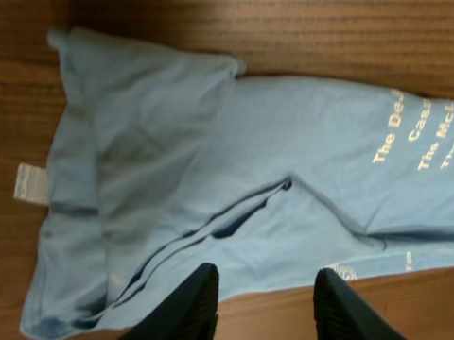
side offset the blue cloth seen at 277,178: Right: 6 millimetres.
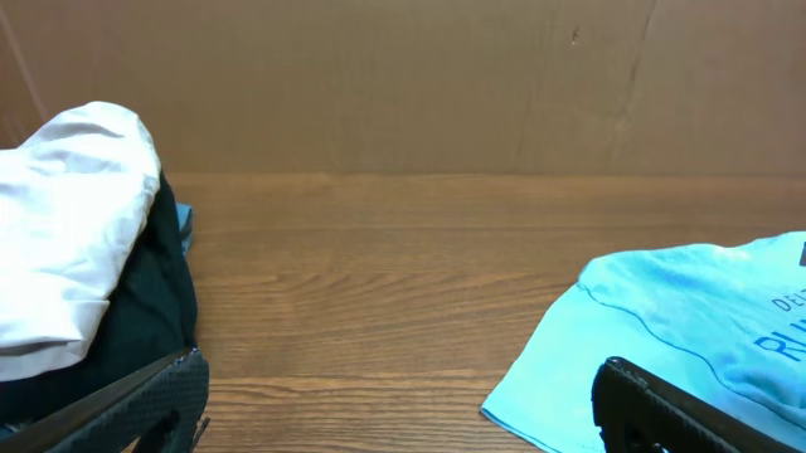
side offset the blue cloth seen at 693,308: Right: 254 millimetres.
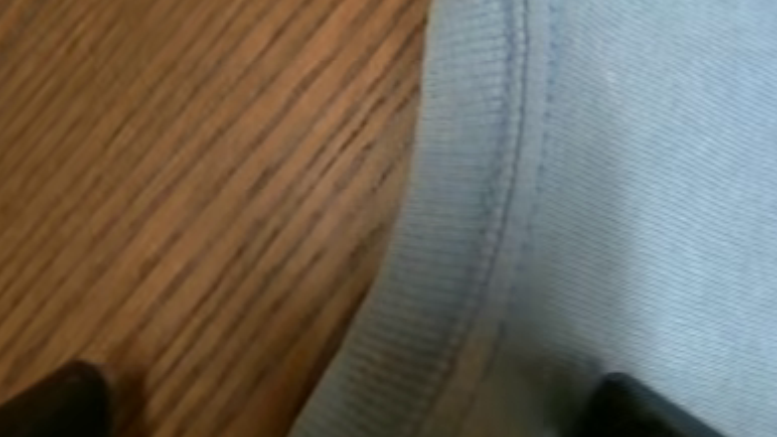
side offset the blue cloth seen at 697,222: Right: 53 millimetres.
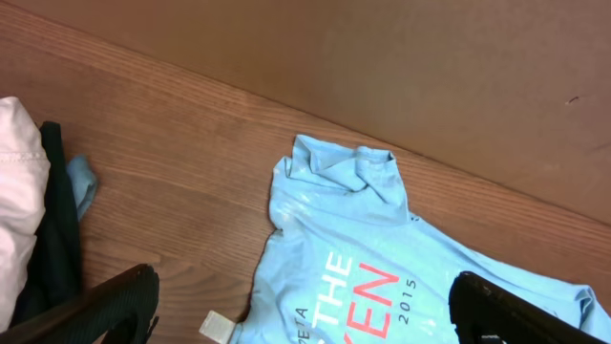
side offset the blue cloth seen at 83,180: Left: 244 millimetres.
